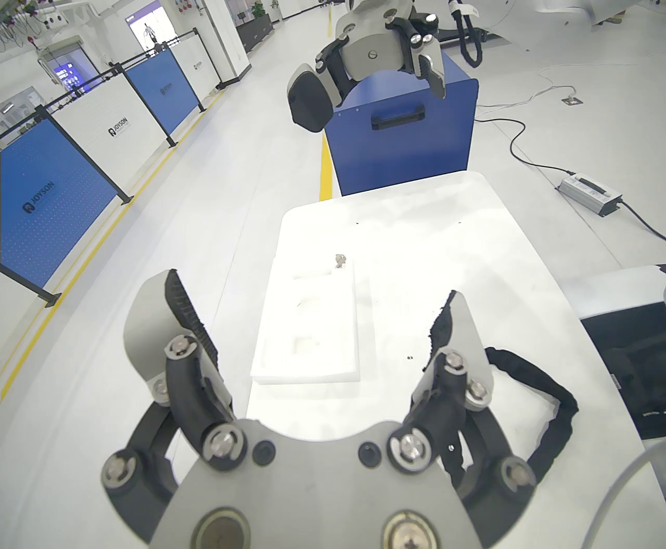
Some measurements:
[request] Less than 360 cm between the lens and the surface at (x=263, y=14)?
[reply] Nope.
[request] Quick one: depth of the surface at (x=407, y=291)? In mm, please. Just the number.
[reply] 527
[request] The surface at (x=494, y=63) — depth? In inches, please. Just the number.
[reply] 100.8
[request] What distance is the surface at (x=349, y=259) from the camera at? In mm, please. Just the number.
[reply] 607
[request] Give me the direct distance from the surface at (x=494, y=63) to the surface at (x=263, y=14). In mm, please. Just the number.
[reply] 5770
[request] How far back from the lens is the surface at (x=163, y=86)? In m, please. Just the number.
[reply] 3.732
